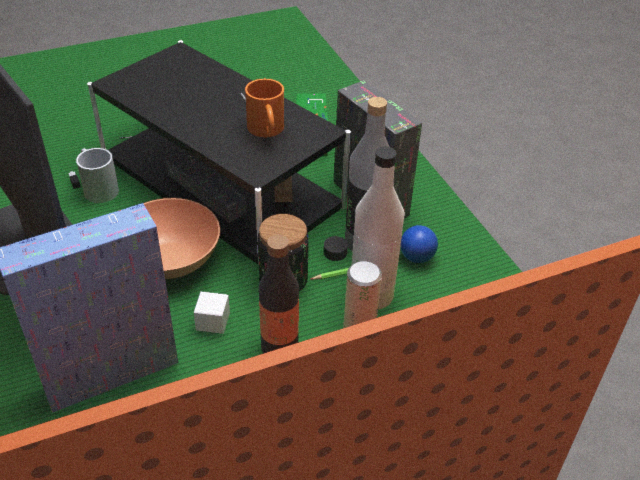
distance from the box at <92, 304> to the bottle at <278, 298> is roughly 0.26 m
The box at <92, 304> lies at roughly 1.06 m from the camera.
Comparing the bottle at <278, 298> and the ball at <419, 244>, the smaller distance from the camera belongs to the bottle.
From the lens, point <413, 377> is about 1.03 m away.
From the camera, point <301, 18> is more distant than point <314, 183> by 0.53 m.
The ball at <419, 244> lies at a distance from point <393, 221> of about 0.18 m.
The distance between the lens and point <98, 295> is 1.05 m.
